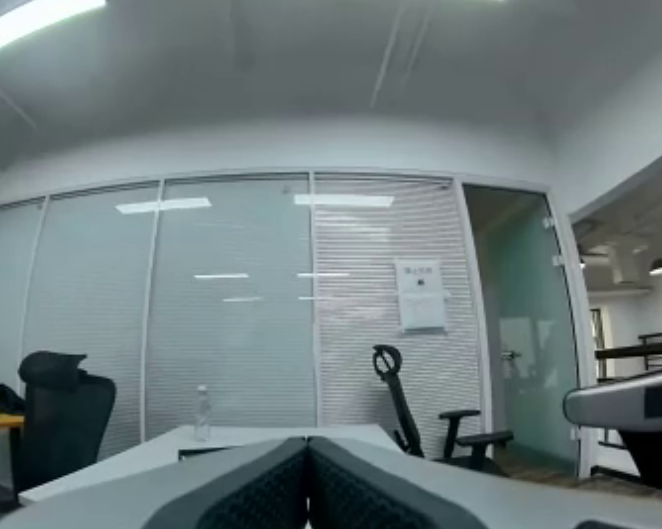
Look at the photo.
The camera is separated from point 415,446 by 1.17 meters.
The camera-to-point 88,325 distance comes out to 1.60 meters.
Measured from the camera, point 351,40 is 2.30 meters away.
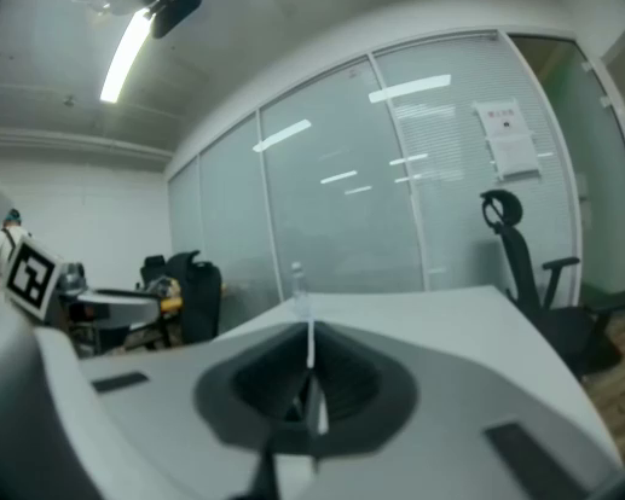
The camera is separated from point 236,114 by 1.55 meters.
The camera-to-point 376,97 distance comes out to 0.94 meters.
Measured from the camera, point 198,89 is 1.82 meters away.
